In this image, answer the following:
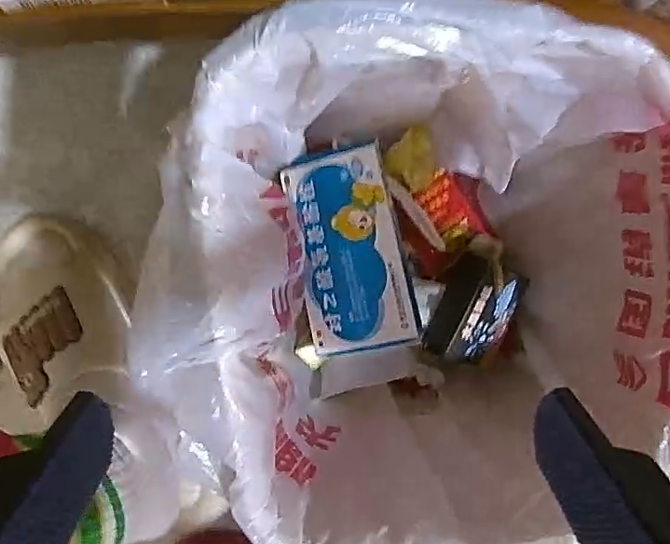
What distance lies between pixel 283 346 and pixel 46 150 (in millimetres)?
258

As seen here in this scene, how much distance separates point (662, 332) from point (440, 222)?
0.554 ft

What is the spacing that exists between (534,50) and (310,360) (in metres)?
0.207

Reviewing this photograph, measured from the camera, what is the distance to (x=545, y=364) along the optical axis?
1.160 ft

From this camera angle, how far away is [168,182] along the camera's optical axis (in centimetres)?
20.5

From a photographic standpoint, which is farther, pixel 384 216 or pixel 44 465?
pixel 384 216

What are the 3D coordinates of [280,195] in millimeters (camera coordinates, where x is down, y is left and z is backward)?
(-35, 25, -261)

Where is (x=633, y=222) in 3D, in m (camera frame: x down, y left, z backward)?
(-0.025, -0.160, -0.276)

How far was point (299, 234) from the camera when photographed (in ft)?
0.956

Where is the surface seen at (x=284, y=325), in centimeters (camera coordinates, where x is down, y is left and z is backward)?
(2.5, 2.4, -26.9)

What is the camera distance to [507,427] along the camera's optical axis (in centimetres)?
30.5

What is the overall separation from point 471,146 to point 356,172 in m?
0.071

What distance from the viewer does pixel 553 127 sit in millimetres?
284

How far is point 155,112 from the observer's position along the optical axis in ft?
1.348

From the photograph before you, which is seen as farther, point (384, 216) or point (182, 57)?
point (182, 57)

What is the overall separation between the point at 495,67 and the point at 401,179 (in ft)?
0.464

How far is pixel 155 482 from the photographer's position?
1.120ft

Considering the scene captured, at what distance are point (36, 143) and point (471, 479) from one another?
389mm

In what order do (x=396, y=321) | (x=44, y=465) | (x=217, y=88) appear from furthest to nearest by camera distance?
(x=396, y=321) > (x=217, y=88) > (x=44, y=465)

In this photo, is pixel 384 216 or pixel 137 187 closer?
pixel 384 216

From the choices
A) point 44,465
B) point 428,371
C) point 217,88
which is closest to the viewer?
point 44,465

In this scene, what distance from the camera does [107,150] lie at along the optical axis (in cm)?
40.9

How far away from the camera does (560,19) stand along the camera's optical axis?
20.4cm
